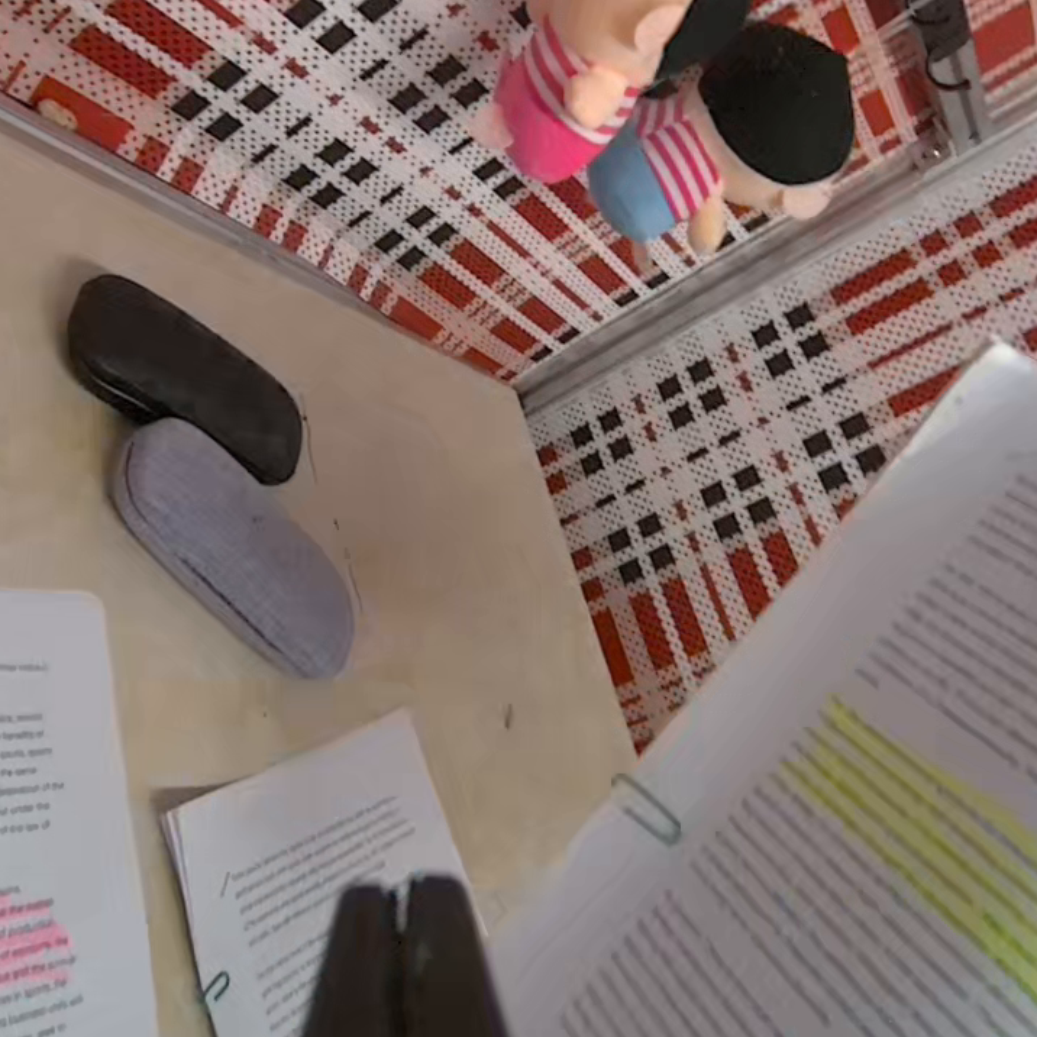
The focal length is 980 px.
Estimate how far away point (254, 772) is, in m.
0.473
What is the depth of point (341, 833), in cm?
50.4
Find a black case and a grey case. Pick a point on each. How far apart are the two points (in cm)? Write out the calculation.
Black case: pixel (152, 364), depth ≈ 49.6 cm
Grey case: pixel (210, 520), depth ≈ 47.4 cm
Difference across the image ≈ 7.9 cm
Depth difference = 49.6 - 47.4 = 2.2 cm
Distance = √(difference across the image² + depth difference²) = √(7.9² + 2.2²) = 8.2 cm
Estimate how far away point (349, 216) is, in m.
0.783
